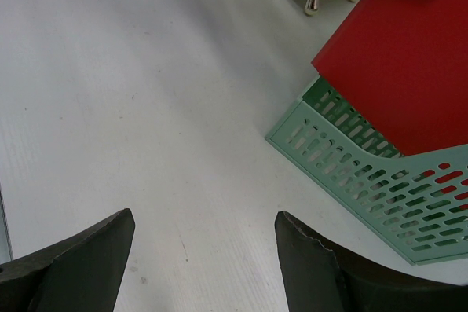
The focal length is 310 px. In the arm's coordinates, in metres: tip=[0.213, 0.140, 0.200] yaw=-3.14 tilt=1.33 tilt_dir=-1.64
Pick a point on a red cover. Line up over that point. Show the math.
Red cover: pixel (395, 58)
Spot straight below the gripper: (158, 274)
Offset right in the picture ~ 0.190 m
Offset up in the picture ~ 0.190 m
Picture right, in the arm's axes = (cos(yaw), sin(yaw)) = (cos(-3.14), sin(-3.14)) = (-1.000, -0.002)
Picture up, in the arm's axes = (-sin(yaw), cos(yaw)) = (0.002, -1.000)
Move = offset right * picture right + offset up * picture up = 0.190 * (-1.000, -0.002) + 0.190 * (0.002, -1.000) = (-0.190, -0.190) m
New position = tip + move = (0.213, 0.140) + (-0.190, -0.190) = (0.023, -0.050) m
Length of the move = sqrt((-0.190)**2 + (-0.190)**2) = 0.269 m
Lined up to begin with (within 0.02 m)? 0.269 >= 0.02, so no
